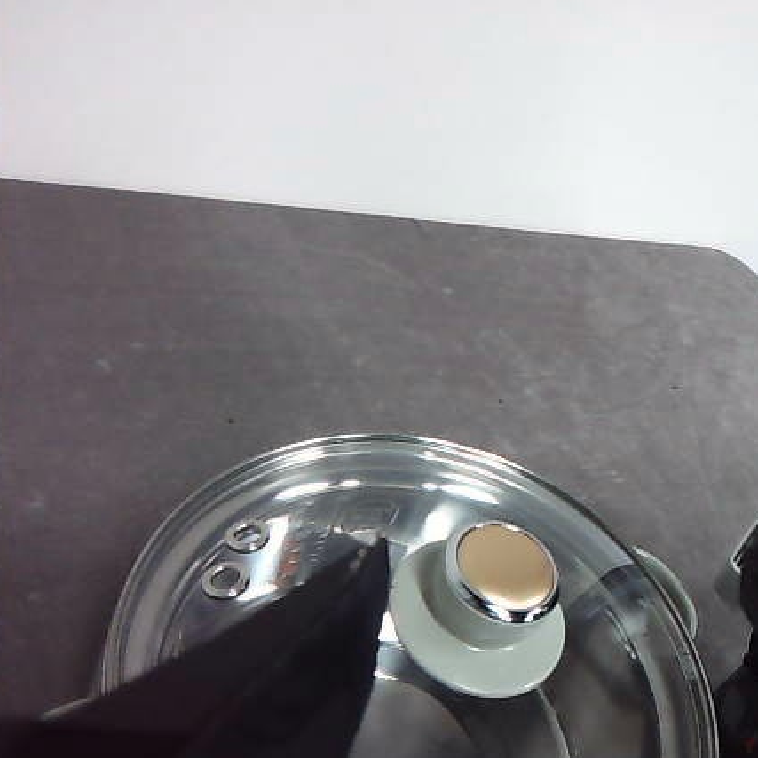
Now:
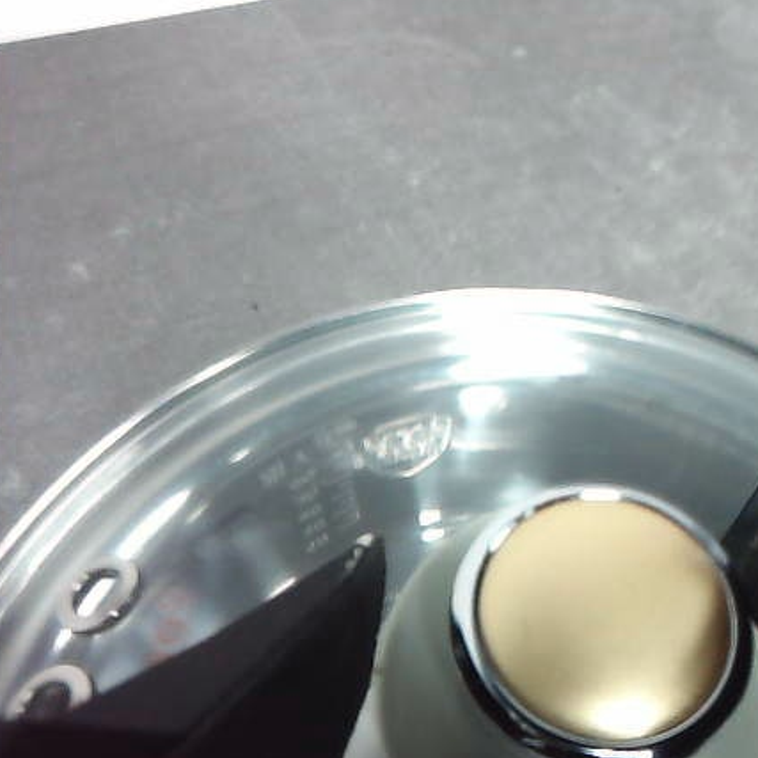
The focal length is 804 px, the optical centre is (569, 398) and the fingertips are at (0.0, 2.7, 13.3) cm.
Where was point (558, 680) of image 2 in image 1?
[489, 581]
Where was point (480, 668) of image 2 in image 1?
[459, 571]
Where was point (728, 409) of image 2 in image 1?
[561, 538]
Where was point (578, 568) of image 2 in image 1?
[499, 549]
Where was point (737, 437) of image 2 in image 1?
[564, 556]
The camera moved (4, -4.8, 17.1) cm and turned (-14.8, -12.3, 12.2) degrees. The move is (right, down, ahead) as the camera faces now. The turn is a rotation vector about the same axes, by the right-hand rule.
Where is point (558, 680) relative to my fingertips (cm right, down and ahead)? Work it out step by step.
Match in image 1: (489, 581)
Lens distortion: small
Corrected for the turn = (489, 581) rotated by (14.8, 12.3, -12.2) degrees = (680, 366)
Shift in y = 366 - 680 = -314 px
Pixels from centre = 366 - 398 = -32 px
Depth = (focal length * move down - pixels from centre * move ahead) / shift = (804 * (-4.8) - (-32) * 17.1) / (-314) = (-3859.2 - (-547.2)) / (-314) = -3312 / (-314) = 10.5 cm
Right of the camera = (x - centre x) * depth / focal length = (558 - 569) * 10.5 / 804 = -0.1 cm
Down from the camera = (y - centre y) * depth / focal length = (680 - 398) * 10.5 / 804 = 3.7 cm
From the fingertips = (right, down, depth) - fingertips = (-0.1, 3.7, 10.5) - (0.0, 2.7, 13.3) = (-0.1, 1.0, -2.8) cm
Is that point where the fingertips would close? maybe
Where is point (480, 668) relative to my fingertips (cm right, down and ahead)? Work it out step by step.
Match in image 1: (459, 571)
Lens distortion: small
Corrected for the turn = (459, 571) rotated by (14.8, 12.3, -12.2) degrees = (649, 362)
Shift in y = 362 - 668 = -306 px
Pixels from centre = 362 - 398 = -36 px
Depth = (focal length * move down - pixels from centre * move ahead) / shift = (804 * (-4.8) - (-36) * 17.1) / (-306) = (-3859.2 - (-615.6)) / (-306) = -3243.6 / (-306) = 10.6 cm
Right of the camera = (x - centre x) * depth / focal length = (480 - 569) * 10.6 / 804 = -1.2 cm
Down from the camera = (y - centre y) * depth / focal length = (668 - 398) * 10.6 / 804 = 3.6 cm
From the fingertips = (right, down, depth) - fingertips = (-1.2, 3.6, 10.6) - (0.0, 2.7, 13.3) = (-1.2, 0.9, -2.7) cm
Is that point where the fingertips would close? maybe
